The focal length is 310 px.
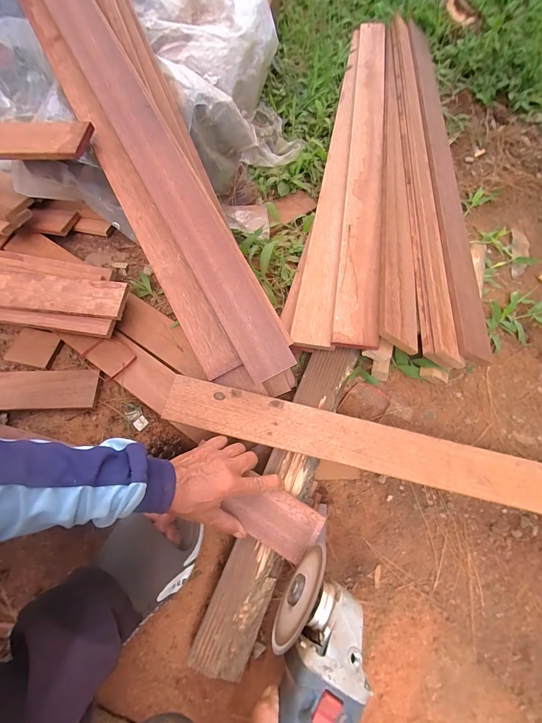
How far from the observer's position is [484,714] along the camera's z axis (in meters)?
0.37

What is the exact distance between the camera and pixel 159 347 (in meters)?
0.52

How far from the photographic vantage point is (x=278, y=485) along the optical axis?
1.276 ft

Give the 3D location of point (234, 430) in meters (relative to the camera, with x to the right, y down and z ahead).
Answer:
(-0.050, 0.093, 0.415)

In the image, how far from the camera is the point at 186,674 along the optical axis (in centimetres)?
36.6

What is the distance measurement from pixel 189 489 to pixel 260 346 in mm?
196

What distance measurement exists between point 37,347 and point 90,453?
1.124 ft

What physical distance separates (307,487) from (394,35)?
1137 mm

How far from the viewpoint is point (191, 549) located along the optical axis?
40.1 cm

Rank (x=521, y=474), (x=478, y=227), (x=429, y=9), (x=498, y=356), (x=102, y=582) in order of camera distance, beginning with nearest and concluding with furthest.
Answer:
(x=102, y=582) → (x=521, y=474) → (x=498, y=356) → (x=478, y=227) → (x=429, y=9)

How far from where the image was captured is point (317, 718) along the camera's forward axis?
26.2cm

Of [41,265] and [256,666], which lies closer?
[256,666]

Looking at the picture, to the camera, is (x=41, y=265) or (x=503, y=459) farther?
(x=41, y=265)

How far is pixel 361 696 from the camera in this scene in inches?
10.66

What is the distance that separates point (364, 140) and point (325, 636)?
0.78 meters

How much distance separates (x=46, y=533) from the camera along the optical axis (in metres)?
0.43

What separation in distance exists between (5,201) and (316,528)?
0.73 meters

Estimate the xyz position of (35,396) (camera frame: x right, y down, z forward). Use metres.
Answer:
(-0.377, 0.056, 0.491)

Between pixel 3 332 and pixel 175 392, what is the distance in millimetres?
380

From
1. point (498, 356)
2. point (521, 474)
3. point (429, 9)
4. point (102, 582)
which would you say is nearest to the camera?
point (102, 582)

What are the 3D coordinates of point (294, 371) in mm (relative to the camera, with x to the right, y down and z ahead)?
(38, 17, 502)

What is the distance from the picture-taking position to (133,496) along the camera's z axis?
0.30 meters

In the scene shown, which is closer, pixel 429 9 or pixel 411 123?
pixel 411 123
